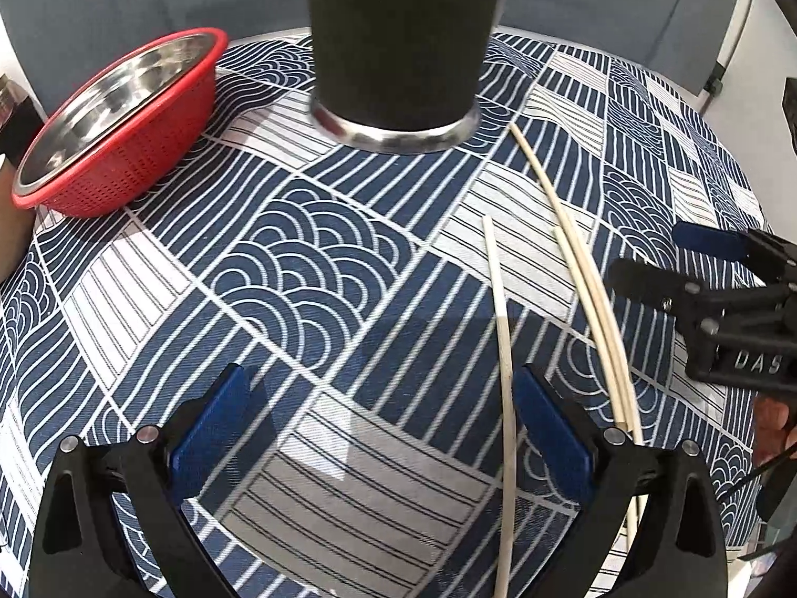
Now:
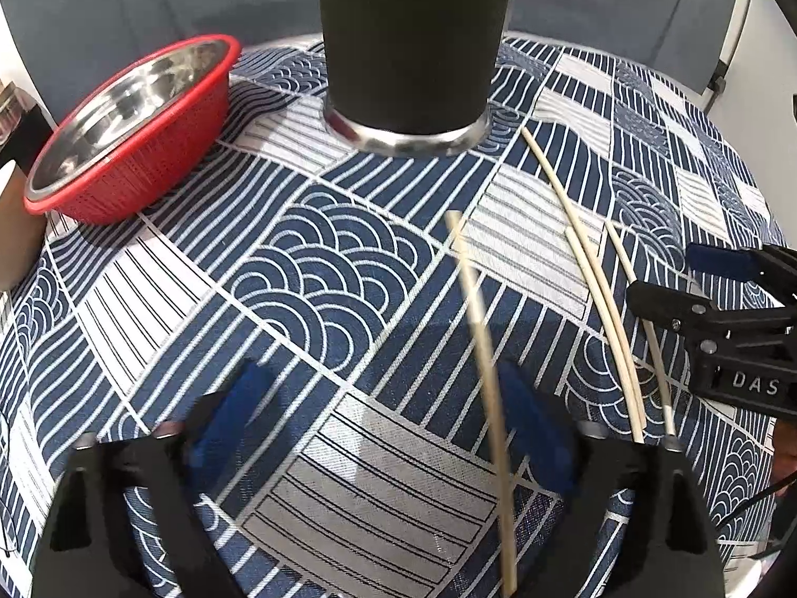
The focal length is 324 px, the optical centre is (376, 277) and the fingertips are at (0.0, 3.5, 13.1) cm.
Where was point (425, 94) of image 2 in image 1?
[411, 89]
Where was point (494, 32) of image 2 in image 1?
[483, 30]
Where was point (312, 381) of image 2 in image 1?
[288, 379]
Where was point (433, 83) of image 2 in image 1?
[419, 78]
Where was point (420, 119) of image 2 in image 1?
[406, 115]
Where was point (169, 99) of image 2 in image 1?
[156, 91]
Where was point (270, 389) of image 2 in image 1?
[247, 388]
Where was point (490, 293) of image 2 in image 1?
[471, 292]
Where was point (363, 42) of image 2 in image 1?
[348, 36]
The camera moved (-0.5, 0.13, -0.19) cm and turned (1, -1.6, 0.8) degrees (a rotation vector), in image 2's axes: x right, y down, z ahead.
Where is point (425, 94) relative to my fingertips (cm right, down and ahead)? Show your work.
Same point in image 1: (411, 89)
Lens distortion: too large to triangulate
Depth by eye ≈ 14.8 cm
Right of the camera ≈ 2.5 cm
Down from the camera ≈ -9.5 cm
Offset = (right, down, depth) − fingertips = (2.5, -9.5, 14.8) − (0.0, 3.5, 13.1) = (2.5, -13.0, 1.7) cm
Would closing now pinch that exact spot? no
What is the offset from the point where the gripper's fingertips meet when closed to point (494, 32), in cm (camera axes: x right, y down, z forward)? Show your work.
Same point in image 1: (483, 30)
Lens distortion: too large to triangulate
Depth by eye ≈ 12.7 cm
Right of the camera ≈ 6.2 cm
Down from the camera ≈ -13.0 cm
Offset = (right, down, depth) − fingertips = (6.2, -13.0, 12.7) − (0.0, 3.5, 13.1) = (6.2, -16.5, -0.4) cm
Would closing now pinch that exact spot? no
